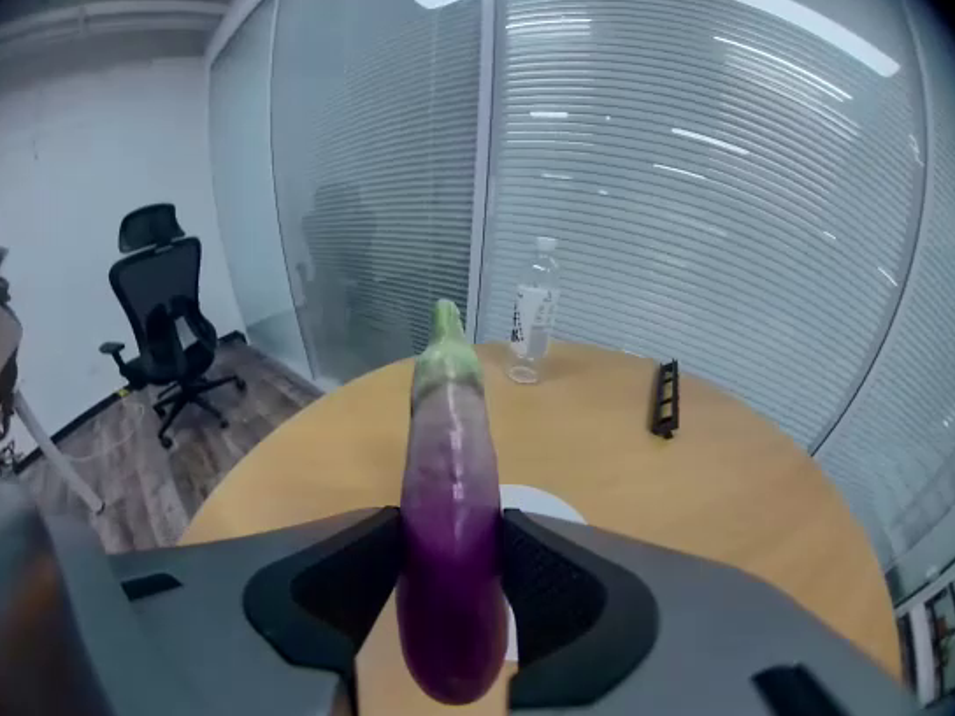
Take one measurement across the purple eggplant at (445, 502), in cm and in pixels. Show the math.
Actual size ≈ 3.8 cm
Opposite edges: (401, 505), (499, 499)
Apparent size = √((499 − 401)² + (505 − 499)²) = 98 px
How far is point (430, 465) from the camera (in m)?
0.096
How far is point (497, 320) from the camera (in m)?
0.745
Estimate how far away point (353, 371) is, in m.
1.274
